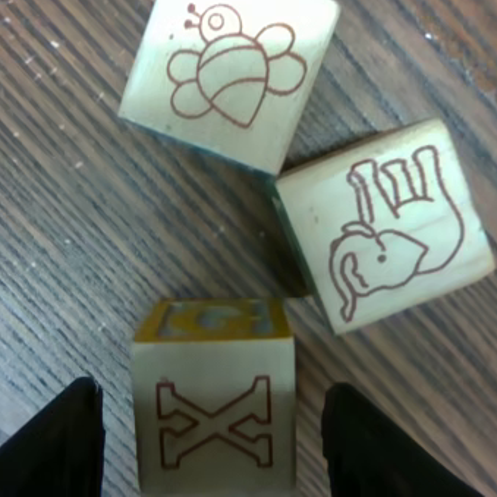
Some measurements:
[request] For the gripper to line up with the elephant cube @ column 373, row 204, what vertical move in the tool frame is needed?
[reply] 4.2 centimetres up.
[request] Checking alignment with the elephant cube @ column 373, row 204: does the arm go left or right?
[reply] Right.
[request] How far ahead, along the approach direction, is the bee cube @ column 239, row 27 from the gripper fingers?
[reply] 1.3 centimetres.
